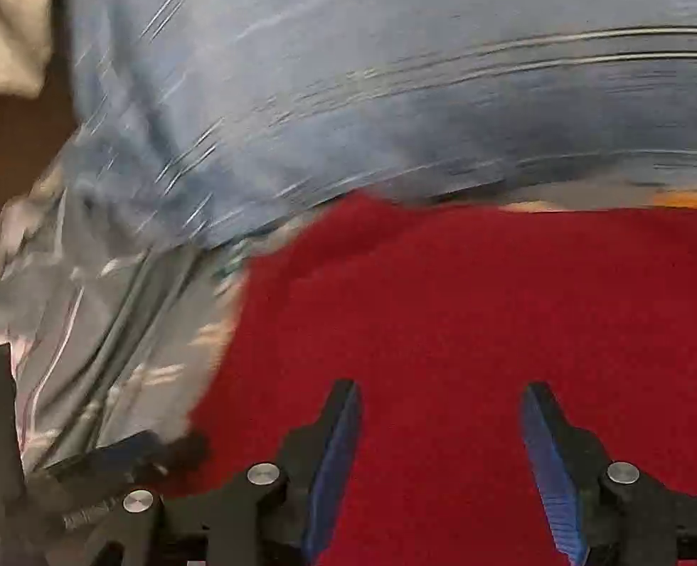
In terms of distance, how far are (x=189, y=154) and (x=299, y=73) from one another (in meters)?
0.172

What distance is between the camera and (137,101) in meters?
0.412

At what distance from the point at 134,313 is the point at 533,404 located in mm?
417

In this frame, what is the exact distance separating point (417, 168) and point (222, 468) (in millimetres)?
249

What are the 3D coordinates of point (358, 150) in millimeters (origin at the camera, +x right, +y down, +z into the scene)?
(5, -104, 334)

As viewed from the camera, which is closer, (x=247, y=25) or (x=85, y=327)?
(x=247, y=25)

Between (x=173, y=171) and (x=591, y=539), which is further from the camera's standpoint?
(x=173, y=171)

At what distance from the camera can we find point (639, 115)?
21.5 centimetres

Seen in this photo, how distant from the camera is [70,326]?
402 mm

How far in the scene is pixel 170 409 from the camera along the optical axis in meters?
0.336

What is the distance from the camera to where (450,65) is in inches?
10.18

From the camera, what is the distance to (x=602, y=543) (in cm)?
5.4

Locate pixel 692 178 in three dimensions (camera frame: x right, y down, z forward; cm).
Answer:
(22.7, -7.2, 22.1)

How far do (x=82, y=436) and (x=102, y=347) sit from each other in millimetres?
92

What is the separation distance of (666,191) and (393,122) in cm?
20.2

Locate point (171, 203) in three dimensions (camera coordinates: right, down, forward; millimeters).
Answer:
(-203, -87, 465)

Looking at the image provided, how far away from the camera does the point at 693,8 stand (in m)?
0.156

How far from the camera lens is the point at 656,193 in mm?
238

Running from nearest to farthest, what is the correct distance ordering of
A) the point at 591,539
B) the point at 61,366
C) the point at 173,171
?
the point at 591,539
the point at 61,366
the point at 173,171

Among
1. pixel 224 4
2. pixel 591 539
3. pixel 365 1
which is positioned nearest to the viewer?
pixel 591 539

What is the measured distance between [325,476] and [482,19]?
268 millimetres

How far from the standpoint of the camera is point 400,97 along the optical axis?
0.290m
